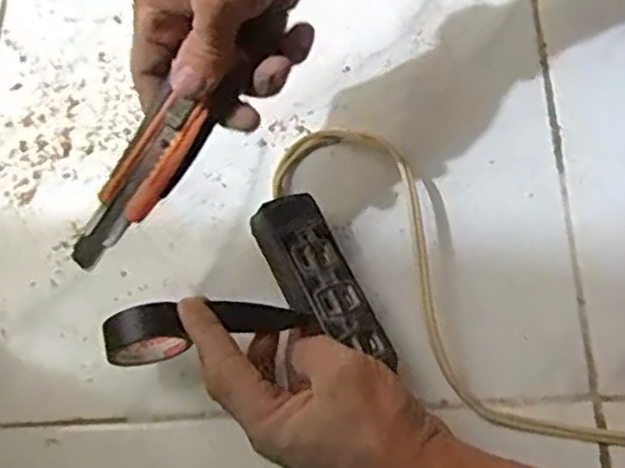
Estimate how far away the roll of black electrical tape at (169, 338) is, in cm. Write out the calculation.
Endpoints: (106, 356), (307, 316)
Real size ≈ 11.7 cm
Size in the image = √((307 − 106)² + (356 − 316)²) = 205 px
Focal length ≈ 710 px
Depth = focal length × real size ÷ size in the image = 710 × 11.7 ÷ 205 = 40.5 cm
